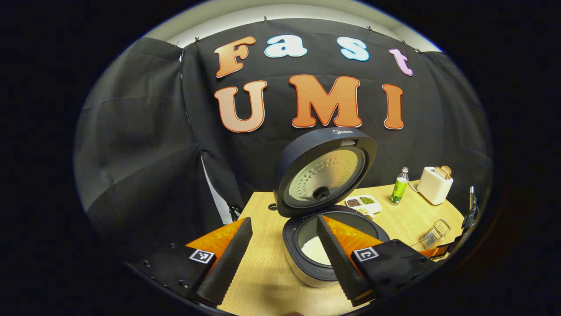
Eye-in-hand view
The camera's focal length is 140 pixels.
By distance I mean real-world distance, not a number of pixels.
From the spot at pixel (x=337, y=229) to the spot at pixel (x=318, y=116) it is 61.3 centimetres.
The 3D distance between the spot at pixel (x=342, y=85) and the spot at pixel (x=277, y=103) comes to 34.4 centimetres.
The camera is separated from the spot at pixel (x=222, y=210) by 106.9 centimetres.
From where the picture was taken, the spot at pixel (x=343, y=85) is about 54.4 centimetres away.
The vector from the spot at pixel (x=231, y=121) to the spot at pixel (x=222, y=210) has a length of 85.4 centimetres.
The distance between the lens and the spot at pixel (x=231, y=121) is 71.4 centimetres.
The distance from the camera to the spot at pixel (x=337, y=229) is 10.8 centimetres.
The camera sees the spot at pixel (x=342, y=85) at a depth of 54.5 centimetres.
